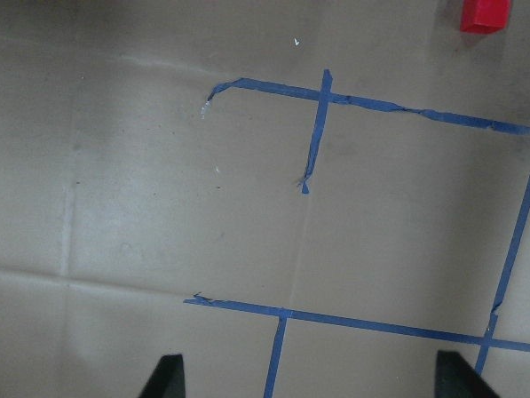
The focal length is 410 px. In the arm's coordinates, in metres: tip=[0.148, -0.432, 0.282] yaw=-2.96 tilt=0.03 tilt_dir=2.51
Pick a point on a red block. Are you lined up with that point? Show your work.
Red block: pixel (485, 17)
Spot straight below the gripper: (282, 230)
Gap right in the picture ≈ 0.189 m
Gap up in the picture ≈ 0.203 m
Picture right, in the arm's axes = (cos(yaw), sin(yaw)) = (cos(-2.96), sin(-2.96)) = (-0.984, -0.181)
Picture up, in the arm's axes = (-sin(yaw), cos(yaw)) = (0.181, -0.984)
Move = gap right * picture right + gap up * picture up = 0.189 * (-0.984, -0.181) + 0.203 * (0.181, -0.984) = (-0.149, -0.234) m
New position = tip + move = (0.148, -0.432) + (-0.149, -0.234) = (-0.001, -0.666) m
Length of the move = sqrt((-0.149)^2 + (-0.234)^2) = 0.277 m
Lined up (within 0.02 m)? 0.277 >= 0.02, so no
